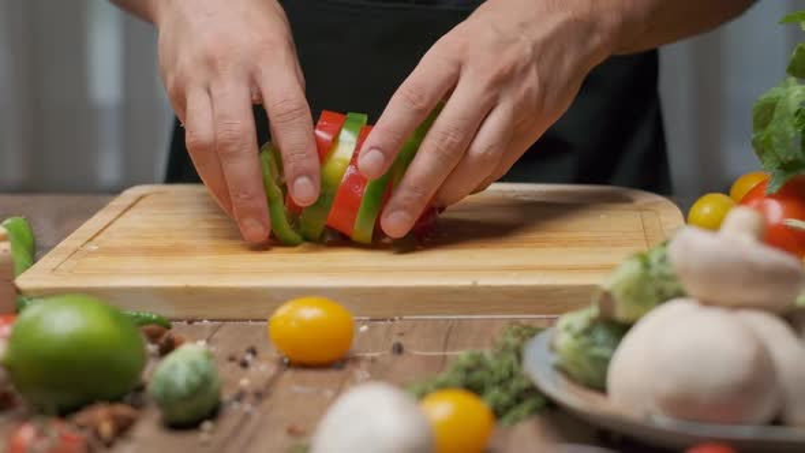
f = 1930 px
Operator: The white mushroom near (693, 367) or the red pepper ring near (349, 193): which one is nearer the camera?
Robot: white mushroom
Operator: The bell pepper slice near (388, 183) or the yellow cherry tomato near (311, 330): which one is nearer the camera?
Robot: yellow cherry tomato
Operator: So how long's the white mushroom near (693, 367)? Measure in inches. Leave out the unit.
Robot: 2.1
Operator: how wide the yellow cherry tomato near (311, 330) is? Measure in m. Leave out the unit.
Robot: 0.033
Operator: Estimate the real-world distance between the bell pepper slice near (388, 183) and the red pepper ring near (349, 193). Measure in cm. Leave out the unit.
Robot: 2.0
